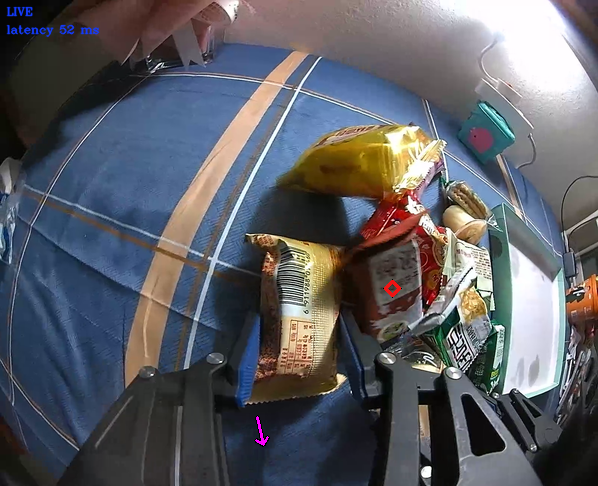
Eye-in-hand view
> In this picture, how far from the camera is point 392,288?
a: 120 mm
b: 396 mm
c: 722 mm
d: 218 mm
a: 120 mm
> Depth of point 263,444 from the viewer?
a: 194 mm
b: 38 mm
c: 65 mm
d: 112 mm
d: 112 mm
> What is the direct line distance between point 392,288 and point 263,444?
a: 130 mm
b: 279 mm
a: 130 mm
